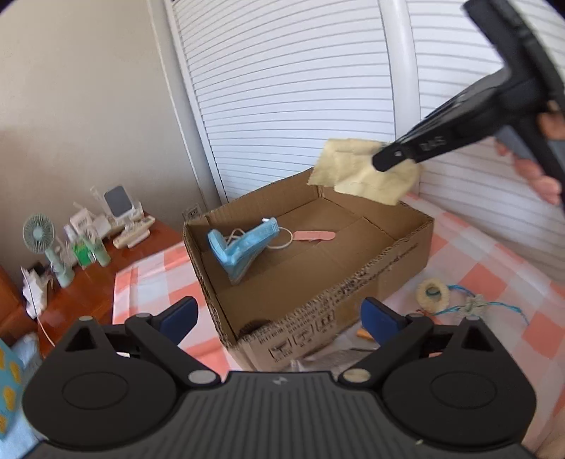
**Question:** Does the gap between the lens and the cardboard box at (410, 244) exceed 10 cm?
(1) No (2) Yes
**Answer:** (2)

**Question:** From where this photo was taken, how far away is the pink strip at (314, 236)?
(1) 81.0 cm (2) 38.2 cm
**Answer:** (2)

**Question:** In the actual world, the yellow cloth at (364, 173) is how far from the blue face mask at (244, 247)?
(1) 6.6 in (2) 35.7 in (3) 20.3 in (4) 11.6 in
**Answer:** (1)

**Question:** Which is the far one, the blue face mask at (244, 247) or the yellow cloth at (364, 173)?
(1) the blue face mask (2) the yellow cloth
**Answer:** (1)

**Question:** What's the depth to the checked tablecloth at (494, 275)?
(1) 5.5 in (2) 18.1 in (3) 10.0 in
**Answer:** (3)

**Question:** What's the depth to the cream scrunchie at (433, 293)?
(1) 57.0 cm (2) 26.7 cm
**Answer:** (2)

